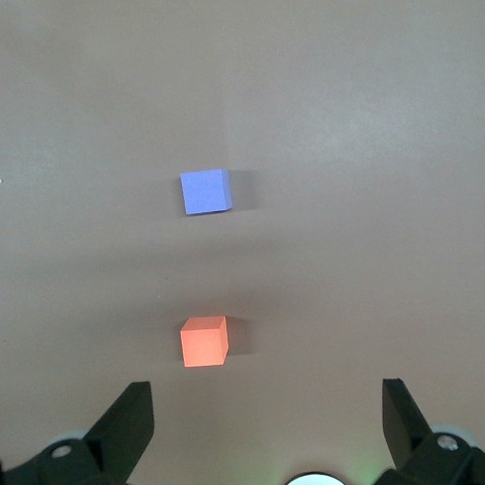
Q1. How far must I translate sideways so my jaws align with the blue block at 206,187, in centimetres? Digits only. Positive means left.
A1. +11.1

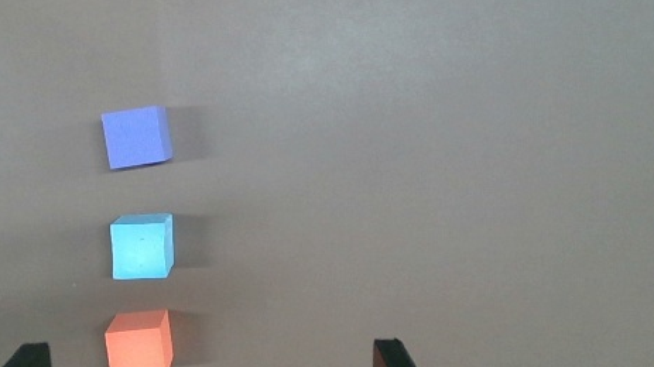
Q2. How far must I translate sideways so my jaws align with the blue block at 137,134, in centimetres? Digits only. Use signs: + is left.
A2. +10.4

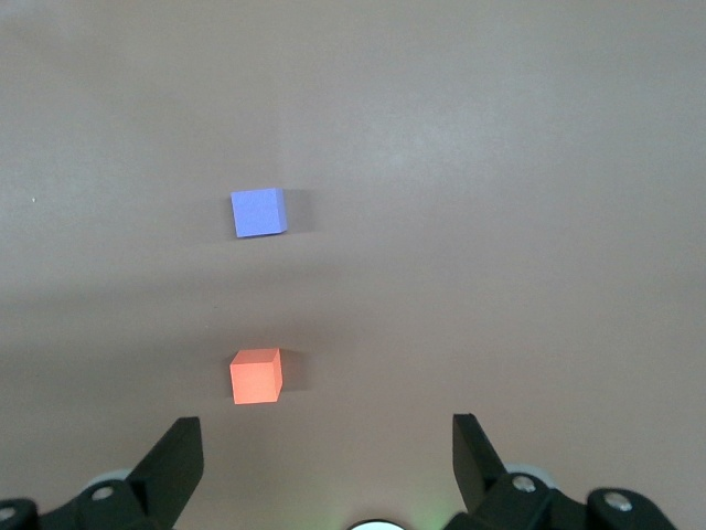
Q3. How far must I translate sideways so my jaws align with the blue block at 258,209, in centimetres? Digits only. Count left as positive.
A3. +11.4

